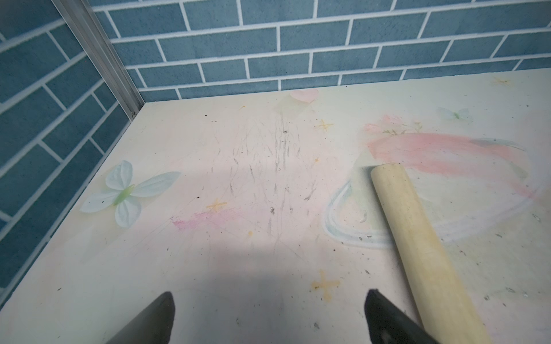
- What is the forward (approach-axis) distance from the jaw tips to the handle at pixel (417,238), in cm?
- It's 6.1 cm.
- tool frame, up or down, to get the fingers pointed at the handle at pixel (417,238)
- You'd move down.
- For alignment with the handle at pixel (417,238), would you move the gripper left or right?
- Right!
